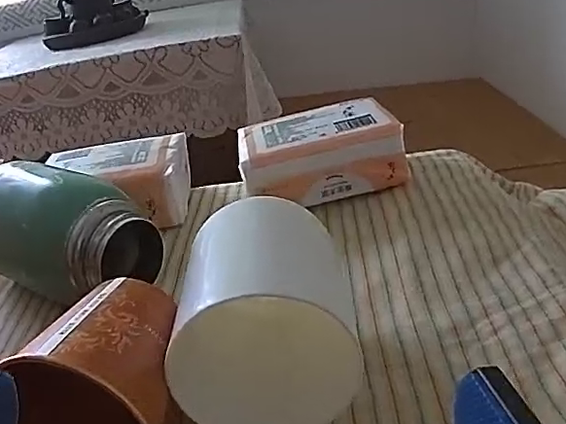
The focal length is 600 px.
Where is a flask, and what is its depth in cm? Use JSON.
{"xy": [56, 227], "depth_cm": 31.2}
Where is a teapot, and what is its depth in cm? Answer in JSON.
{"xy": [90, 11], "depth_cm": 130.1}
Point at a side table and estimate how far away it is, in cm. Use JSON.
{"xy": [86, 100], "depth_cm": 110.7}
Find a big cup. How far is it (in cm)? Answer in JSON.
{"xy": [265, 324], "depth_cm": 21.1}
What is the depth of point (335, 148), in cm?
40.5
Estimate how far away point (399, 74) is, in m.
1.80
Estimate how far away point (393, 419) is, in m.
0.23
